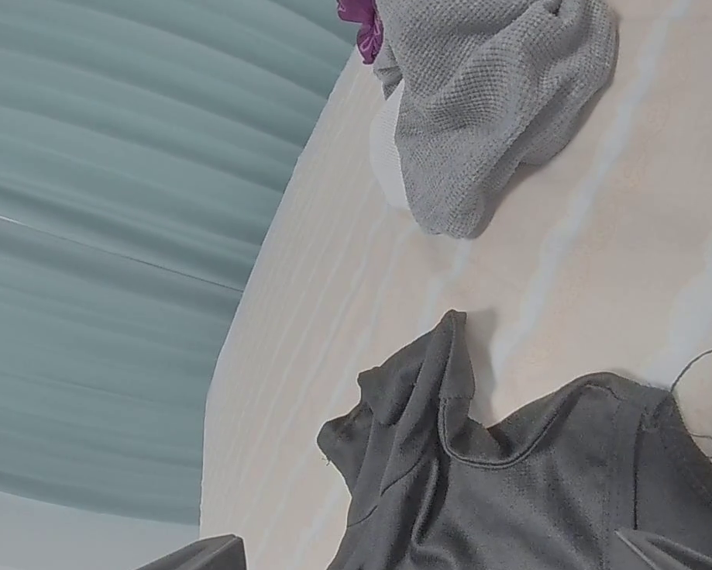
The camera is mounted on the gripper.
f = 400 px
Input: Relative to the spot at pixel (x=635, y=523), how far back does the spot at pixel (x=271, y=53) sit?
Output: 45.0 in.
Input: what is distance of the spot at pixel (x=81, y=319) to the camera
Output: 58.1 in.
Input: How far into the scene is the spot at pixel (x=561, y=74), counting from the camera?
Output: 6.6 in.
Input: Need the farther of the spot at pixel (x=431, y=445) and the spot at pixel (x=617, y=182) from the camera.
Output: The spot at pixel (x=431, y=445).
